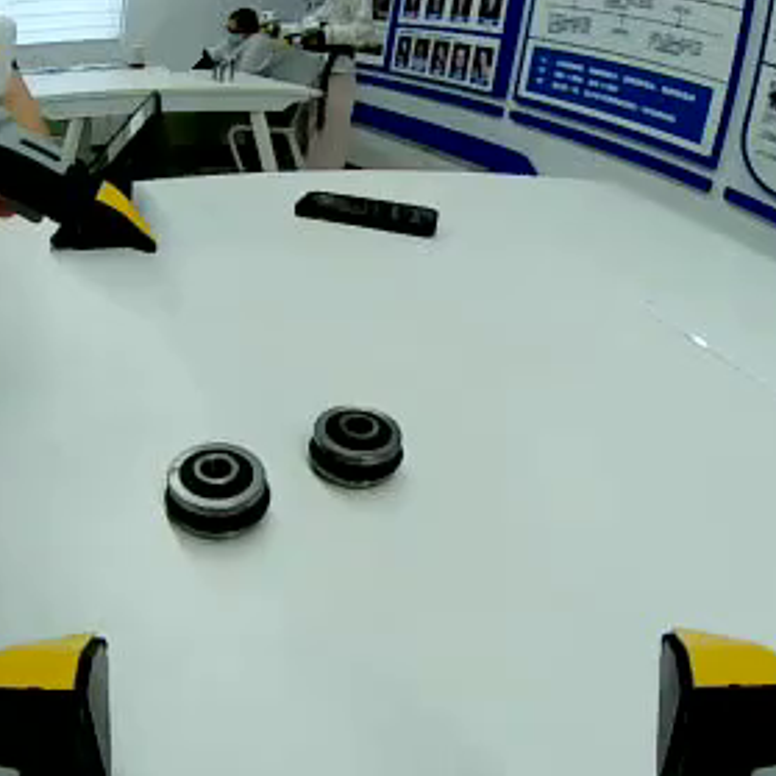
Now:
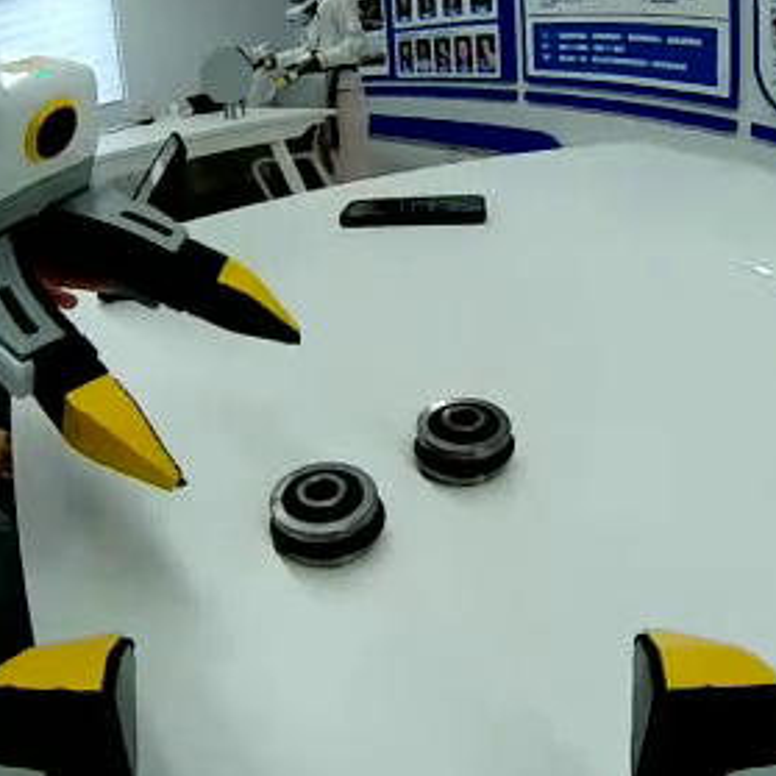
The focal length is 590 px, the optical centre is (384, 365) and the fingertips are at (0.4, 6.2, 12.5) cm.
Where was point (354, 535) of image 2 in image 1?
[239, 514]
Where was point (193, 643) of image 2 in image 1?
[82, 594]
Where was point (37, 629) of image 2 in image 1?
out of view
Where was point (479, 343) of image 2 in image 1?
[400, 355]
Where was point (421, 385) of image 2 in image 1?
[332, 386]
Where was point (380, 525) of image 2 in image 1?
[263, 509]
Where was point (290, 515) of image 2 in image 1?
[184, 487]
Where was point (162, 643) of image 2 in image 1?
[56, 591]
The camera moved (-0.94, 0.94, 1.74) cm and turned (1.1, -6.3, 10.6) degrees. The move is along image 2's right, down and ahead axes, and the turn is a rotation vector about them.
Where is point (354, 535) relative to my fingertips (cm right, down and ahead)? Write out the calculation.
Match in image 1: (239, 514)
Lens distortion: too large to triangulate
Depth ≈ 20.5 cm
Right of the camera ≈ -1.1 cm
Down from the camera ≈ 6.1 cm
From the fingertips = (right, down, depth) - fingertips = (-1.1, 6.1, 20.5) - (0.4, 6.2, 12.5) = (-1.5, -0.1, 8.0) cm
If I closed now, would that point be between the fingertips? no
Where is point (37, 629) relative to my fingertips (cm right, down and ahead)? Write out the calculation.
Match in image 1: out of view, so can't triangulate
Depth ≈ 18.1 cm
Right of the camera ≈ -13.3 cm
Down from the camera ≈ 10.2 cm
From the fingertips = (right, down, depth) - fingertips = (-13.3, 10.2, 18.1) - (0.4, 6.2, 12.5) = (-13.7, 4.0, 5.6) cm
If I closed now, would that point be between the fingertips? no
